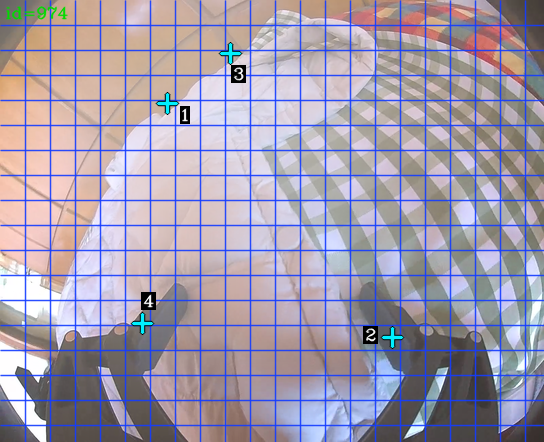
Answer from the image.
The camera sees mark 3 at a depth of 36.0cm.
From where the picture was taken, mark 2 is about 6.6cm away.
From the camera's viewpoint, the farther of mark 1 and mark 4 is mark 1.
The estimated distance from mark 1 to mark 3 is 20.4cm.
